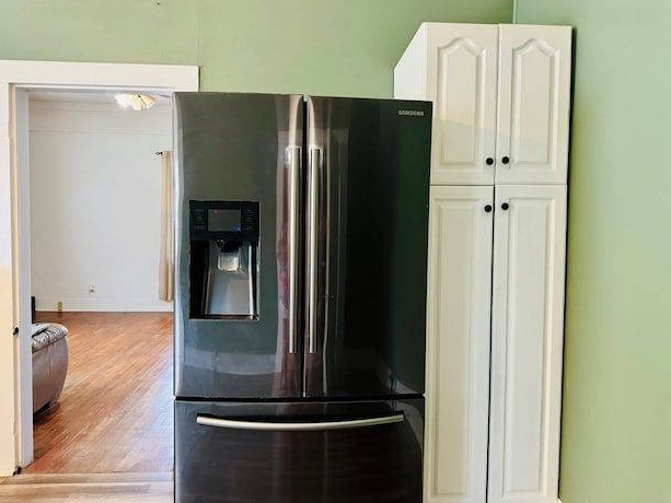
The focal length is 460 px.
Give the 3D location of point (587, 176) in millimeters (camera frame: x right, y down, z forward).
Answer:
(938, -279, 1705)

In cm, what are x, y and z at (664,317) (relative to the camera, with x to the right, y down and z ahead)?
(97, 19, 134)

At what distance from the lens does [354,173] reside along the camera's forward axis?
152 centimetres

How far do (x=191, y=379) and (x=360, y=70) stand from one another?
5.26ft

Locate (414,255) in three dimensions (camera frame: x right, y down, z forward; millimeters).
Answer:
(271, 13, 1573)

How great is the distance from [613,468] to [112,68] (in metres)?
2.64

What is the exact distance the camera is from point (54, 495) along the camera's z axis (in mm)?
2215

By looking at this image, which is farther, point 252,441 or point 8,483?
point 8,483

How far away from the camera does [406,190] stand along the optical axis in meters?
1.56

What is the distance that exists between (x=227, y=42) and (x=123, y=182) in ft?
15.5

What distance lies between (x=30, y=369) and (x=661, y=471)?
2.76m

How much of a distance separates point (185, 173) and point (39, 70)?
4.18 ft

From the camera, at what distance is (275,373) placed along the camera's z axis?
153 centimetres

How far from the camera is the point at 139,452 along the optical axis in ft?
8.75

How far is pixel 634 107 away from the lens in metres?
1.46

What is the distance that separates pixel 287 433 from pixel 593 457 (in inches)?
44.0

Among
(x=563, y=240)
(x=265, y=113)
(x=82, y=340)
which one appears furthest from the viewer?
(x=82, y=340)

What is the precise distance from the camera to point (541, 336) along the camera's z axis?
183 centimetres

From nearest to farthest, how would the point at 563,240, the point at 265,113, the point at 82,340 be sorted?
the point at 265,113, the point at 563,240, the point at 82,340

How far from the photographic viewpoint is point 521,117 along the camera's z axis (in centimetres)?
178

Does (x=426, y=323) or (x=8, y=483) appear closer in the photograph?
(x=426, y=323)

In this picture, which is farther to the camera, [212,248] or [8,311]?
[8,311]

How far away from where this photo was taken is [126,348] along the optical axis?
469 cm
